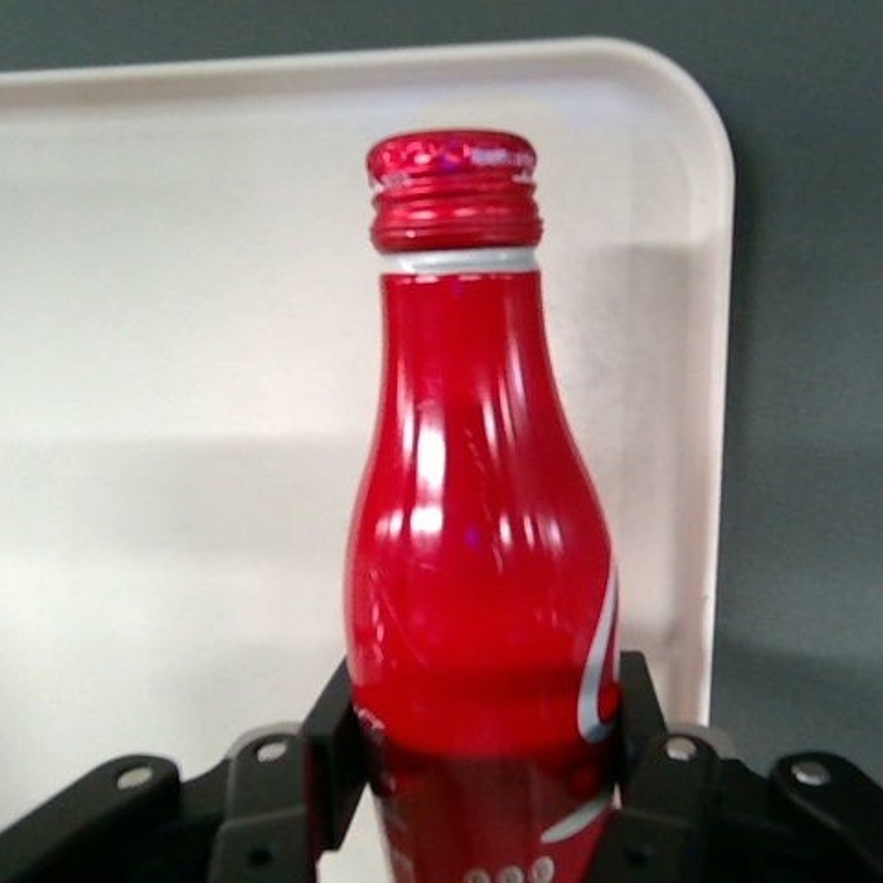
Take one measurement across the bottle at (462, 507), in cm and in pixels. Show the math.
Actual size ≈ 4.0 cm
Edge pixels: (355, 509), (598, 505)
Size in the image = √((598 − 355)² + (509 − 505)²) = 243 px
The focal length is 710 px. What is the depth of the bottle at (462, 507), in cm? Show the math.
Distance from the camera = focal length × actual size ÷ size in the image = 710 × 4.0 ÷ 243 = 11.7 cm
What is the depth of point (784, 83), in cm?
17.8
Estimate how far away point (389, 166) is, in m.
0.11
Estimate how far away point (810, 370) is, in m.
0.18
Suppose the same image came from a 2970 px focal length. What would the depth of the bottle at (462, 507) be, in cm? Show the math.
Distance from the camera = focal length × actual size ÷ size in the image = 2970 × 4.0 ÷ 243 = 48.9 cm
